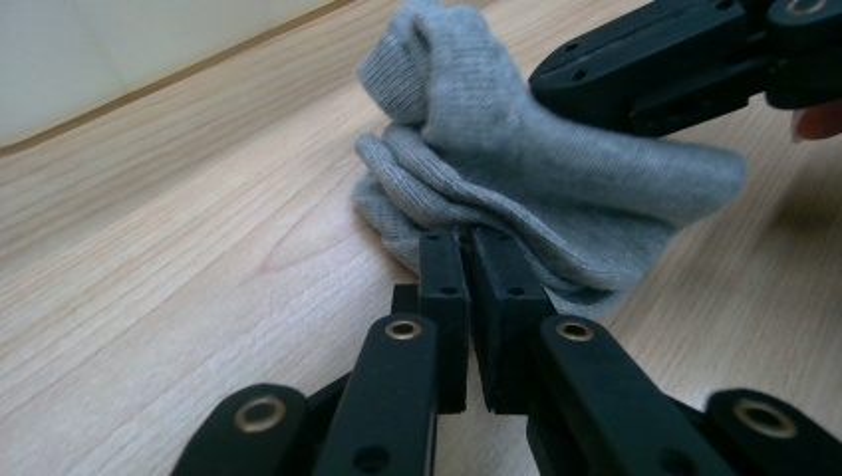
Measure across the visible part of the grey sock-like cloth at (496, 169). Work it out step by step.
True size ≈ 6.9 cm
Opposite edges: (376, 102), (654, 257)
Size in the image = sqrt((654 - 376)^2 + (257 - 102)^2) = 318 px
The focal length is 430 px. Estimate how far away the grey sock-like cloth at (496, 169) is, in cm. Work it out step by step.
Depth = focal length * true size / size in the image = 430 * 6.9 / 318 = 9.3 cm
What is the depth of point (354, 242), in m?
0.12
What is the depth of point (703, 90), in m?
0.08
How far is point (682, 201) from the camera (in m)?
0.09
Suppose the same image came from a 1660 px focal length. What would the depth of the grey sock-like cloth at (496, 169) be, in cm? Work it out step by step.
Depth = focal length * true size / size in the image = 1660 * 6.9 / 318 = 36.0 cm
